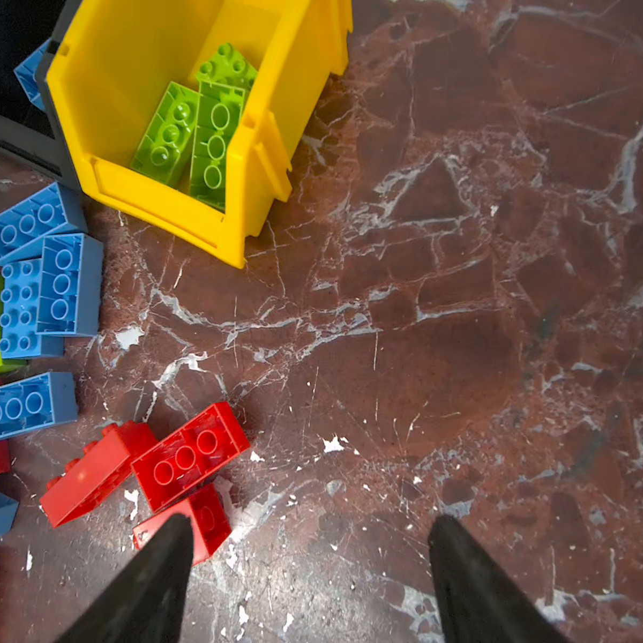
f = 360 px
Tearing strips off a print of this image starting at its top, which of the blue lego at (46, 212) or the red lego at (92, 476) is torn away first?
the blue lego
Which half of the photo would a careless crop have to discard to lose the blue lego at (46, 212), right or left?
left
